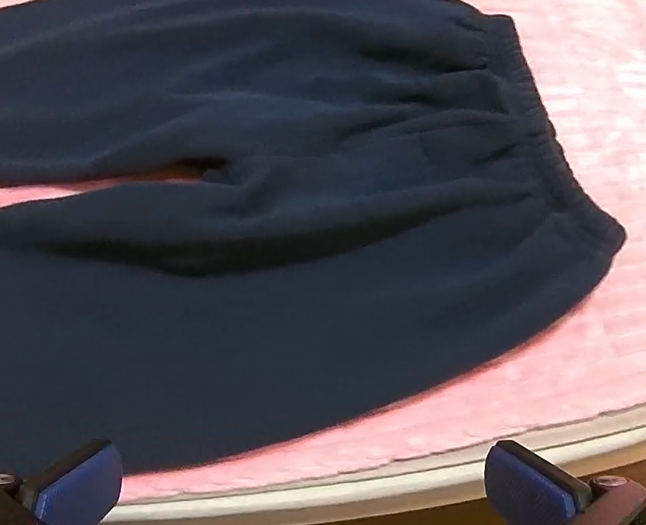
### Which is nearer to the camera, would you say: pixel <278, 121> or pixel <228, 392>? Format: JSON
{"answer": "pixel <228, 392>"}

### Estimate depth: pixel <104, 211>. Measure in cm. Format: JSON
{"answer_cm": 36.9}

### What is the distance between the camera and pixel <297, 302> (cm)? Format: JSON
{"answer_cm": 37.8}

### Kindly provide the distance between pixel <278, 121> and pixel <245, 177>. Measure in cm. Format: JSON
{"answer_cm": 5.3}

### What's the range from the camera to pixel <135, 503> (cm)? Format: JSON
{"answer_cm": 33.3}

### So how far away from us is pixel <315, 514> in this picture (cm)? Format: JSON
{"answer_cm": 37.0}

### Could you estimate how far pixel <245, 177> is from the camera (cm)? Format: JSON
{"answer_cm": 39.1}

